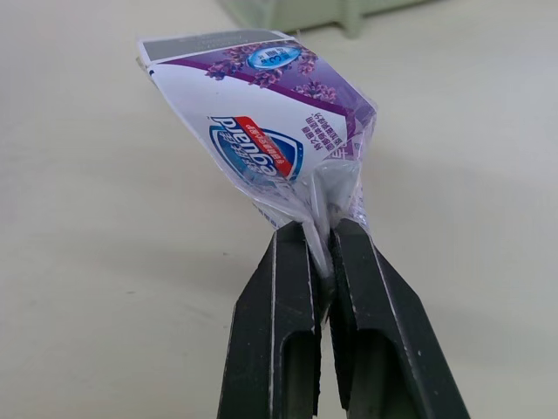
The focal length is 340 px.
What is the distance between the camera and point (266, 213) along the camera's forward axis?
0.330 feet

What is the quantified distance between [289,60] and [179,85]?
0.05 m

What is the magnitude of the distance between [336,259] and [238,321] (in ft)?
0.08

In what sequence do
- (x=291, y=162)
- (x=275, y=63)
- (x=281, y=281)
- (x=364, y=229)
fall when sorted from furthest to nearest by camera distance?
(x=275, y=63) → (x=291, y=162) → (x=364, y=229) → (x=281, y=281)

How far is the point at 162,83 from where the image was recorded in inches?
4.88

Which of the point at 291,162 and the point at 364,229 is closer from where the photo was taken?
the point at 364,229

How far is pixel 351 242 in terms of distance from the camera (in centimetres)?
7.5

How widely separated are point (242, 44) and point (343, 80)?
1.81 inches

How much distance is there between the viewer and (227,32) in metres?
0.15

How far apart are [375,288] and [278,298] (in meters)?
0.02

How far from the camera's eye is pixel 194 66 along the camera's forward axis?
5.05 inches

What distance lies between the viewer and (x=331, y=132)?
0.394ft

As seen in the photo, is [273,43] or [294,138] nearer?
[294,138]

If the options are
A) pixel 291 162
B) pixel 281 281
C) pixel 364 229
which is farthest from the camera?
pixel 291 162

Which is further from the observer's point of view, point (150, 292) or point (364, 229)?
point (150, 292)

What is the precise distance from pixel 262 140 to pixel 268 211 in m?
0.03

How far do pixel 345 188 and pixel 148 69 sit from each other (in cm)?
8.6

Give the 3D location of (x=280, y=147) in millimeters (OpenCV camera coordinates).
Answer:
(0, -21, 116)

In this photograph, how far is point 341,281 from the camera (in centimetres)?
6.7

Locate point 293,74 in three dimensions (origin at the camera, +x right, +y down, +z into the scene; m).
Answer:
(0.005, -0.054, 0.136)

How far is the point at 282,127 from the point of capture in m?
0.12

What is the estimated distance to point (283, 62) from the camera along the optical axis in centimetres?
14.0

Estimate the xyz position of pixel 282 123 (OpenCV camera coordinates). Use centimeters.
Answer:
(0.1, -3.0, 12.0)
